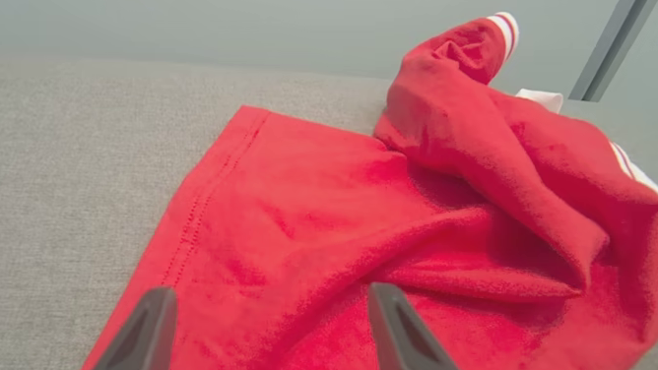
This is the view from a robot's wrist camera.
Which is nearest the camera out of the surface at x=307, y=218 and the surface at x=338, y=354?
=> Going with the surface at x=338, y=354.
What distance separates the surface at x=542, y=229 from the camera?
=> That's 204 mm.
what depth is the surface at x=99, y=220 at
=> About 208 mm.
